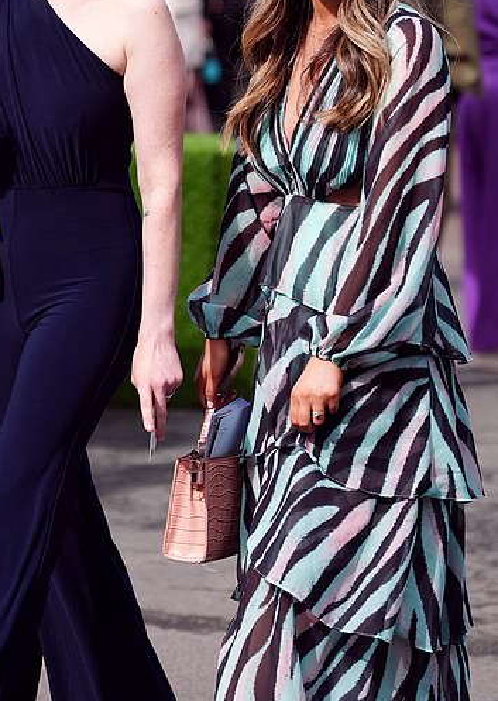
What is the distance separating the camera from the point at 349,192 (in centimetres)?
418

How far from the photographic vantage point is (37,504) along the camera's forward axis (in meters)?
4.20

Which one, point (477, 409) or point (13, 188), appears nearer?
point (13, 188)

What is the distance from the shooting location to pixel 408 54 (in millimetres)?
4089

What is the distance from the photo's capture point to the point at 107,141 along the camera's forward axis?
4274 mm

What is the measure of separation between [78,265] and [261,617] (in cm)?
72

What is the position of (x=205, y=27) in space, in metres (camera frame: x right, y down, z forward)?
(-0.31, -2.29, 16.50)

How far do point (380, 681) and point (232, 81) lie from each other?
1240mm

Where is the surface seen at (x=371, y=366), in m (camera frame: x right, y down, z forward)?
(0.22, 0.03, 4.18)

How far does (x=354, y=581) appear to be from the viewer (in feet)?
13.6

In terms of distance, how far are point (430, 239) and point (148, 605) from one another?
2.34 metres

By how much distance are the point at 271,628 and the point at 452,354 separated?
0.59 metres

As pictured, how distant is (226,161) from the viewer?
8.84 m

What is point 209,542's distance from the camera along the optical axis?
4.24 m

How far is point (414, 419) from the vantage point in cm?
420

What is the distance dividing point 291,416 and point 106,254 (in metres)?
0.46

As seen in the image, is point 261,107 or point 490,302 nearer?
point 261,107

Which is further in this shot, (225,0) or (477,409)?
(225,0)

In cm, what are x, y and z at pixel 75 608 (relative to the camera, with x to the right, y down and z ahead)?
(-33, 49, 445)

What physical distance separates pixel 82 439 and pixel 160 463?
3770mm

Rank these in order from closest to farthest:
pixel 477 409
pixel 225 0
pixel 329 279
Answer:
pixel 329 279 < pixel 477 409 < pixel 225 0

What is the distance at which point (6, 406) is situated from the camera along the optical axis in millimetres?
4287

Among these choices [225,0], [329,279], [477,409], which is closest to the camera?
[329,279]
